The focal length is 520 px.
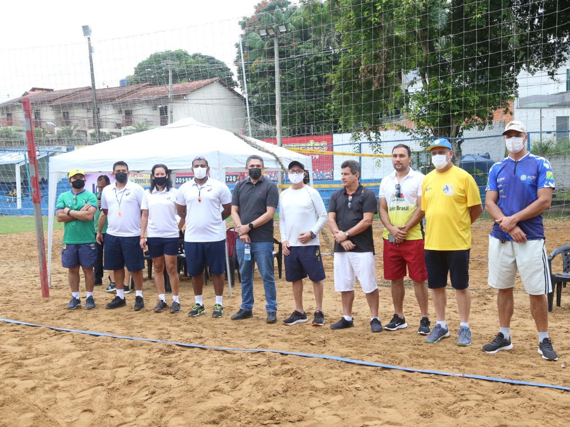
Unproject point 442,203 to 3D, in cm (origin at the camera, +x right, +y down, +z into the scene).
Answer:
(133, -9, 431)

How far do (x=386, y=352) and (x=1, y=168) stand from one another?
20.1 m

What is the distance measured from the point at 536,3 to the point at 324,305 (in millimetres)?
6270

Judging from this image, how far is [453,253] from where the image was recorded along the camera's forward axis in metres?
4.30

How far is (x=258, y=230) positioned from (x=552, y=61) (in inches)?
274

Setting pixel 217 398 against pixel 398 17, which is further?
pixel 398 17

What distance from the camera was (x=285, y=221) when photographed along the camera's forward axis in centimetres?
526

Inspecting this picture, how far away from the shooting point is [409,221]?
469 cm

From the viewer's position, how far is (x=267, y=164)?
8221 mm

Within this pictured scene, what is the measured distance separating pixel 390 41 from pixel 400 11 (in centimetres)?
66

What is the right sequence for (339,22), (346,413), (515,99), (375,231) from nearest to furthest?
(346,413) < (339,22) < (515,99) < (375,231)

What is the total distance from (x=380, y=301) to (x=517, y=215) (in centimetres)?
271

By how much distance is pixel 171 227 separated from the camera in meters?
5.97

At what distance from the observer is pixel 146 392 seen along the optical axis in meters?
3.64

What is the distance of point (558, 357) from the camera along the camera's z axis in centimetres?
398

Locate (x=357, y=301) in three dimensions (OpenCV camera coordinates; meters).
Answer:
(0.90, 1.09, 6.35)

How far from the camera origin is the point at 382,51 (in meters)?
9.48

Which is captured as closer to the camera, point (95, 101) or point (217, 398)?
point (217, 398)

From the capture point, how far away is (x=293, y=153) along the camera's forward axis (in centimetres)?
975

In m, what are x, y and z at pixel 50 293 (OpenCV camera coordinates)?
(-3.28, 1.13, 7.30)

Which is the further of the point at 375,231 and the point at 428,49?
the point at 375,231

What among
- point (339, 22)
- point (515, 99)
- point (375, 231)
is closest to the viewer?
point (339, 22)

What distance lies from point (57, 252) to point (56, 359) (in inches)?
306
